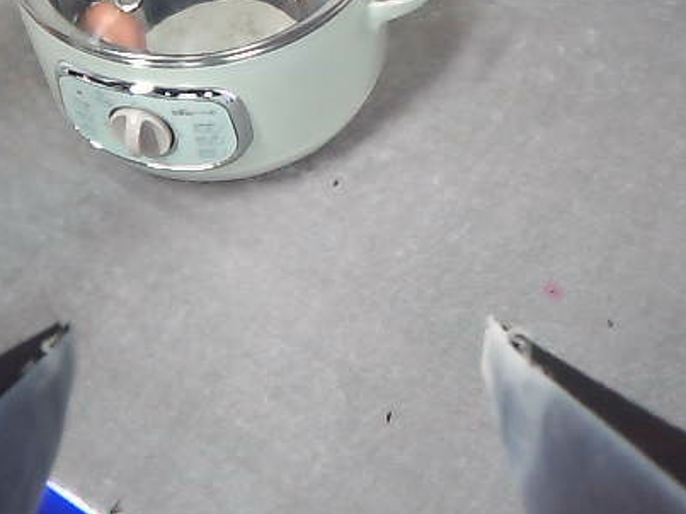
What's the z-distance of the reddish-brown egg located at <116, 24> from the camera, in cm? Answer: Approximately 50.1 cm.
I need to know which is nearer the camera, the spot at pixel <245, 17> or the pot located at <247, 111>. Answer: The pot located at <247, 111> is closer to the camera.
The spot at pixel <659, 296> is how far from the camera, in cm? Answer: About 49.0 cm.
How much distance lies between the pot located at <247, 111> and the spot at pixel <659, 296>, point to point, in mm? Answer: About 276 mm.
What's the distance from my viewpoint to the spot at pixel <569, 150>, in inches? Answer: The depth is 21.2 in.
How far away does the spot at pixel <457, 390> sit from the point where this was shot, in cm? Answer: Somewhere near 46.3 cm.
